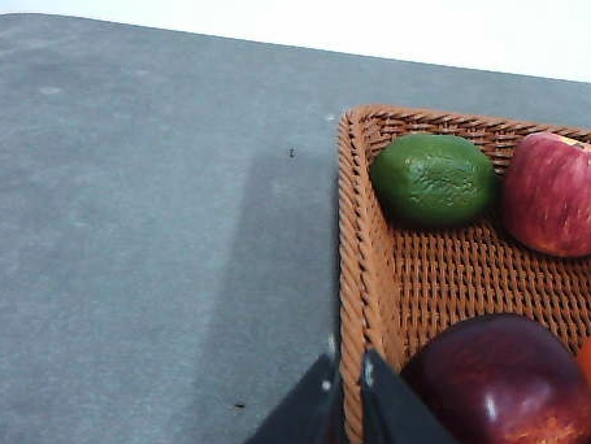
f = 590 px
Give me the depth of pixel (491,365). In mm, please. 193 millimeters
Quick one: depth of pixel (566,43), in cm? 69.6 centimeters
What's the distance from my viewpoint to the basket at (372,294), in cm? 22.5 centimeters
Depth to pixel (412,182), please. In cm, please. 33.9 centimeters
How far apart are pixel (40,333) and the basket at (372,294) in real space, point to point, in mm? 163 millimeters
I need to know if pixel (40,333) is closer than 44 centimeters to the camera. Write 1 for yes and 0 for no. 1
